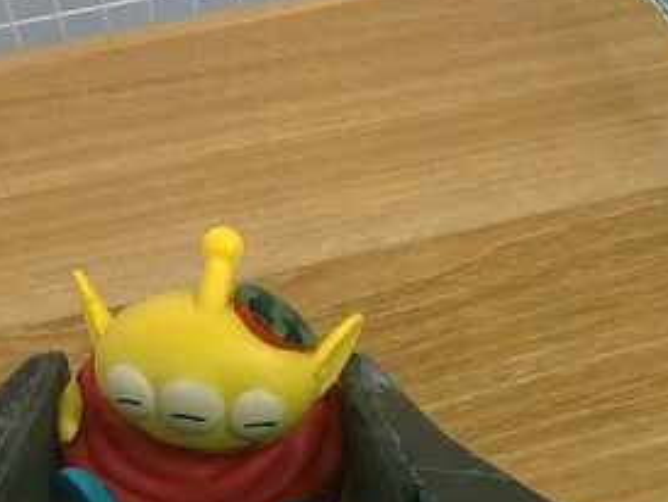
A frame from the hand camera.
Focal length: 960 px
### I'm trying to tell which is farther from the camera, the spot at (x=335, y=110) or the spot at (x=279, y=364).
the spot at (x=335, y=110)

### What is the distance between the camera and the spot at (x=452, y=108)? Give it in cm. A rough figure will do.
25 centimeters

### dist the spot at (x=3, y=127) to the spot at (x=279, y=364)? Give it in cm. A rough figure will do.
16 centimeters

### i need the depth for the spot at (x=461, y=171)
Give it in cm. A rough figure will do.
24 centimeters

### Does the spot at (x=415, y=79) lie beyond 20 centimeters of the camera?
yes

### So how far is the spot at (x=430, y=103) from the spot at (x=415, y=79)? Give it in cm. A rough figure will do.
1 centimeter

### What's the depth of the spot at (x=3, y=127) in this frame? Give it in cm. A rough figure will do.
25 centimeters

